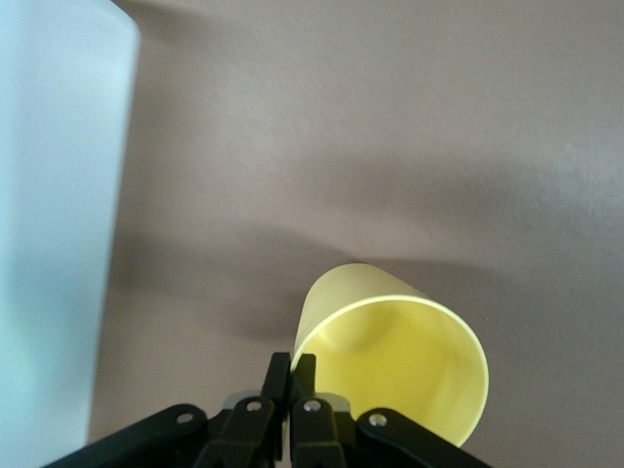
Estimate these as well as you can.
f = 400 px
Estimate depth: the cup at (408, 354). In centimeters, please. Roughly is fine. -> approx. 21 centimeters
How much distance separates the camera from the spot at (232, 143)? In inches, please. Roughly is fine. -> approx. 9 inches
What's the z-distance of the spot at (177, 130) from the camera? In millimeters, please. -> approx. 234 millimeters
